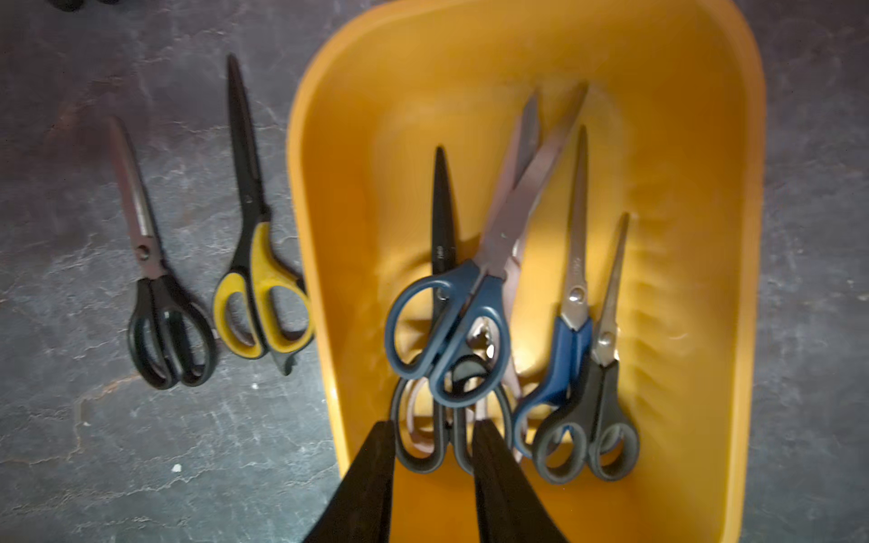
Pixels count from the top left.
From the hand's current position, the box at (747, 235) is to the right.
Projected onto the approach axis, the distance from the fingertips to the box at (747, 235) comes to thirty-five millimetres.
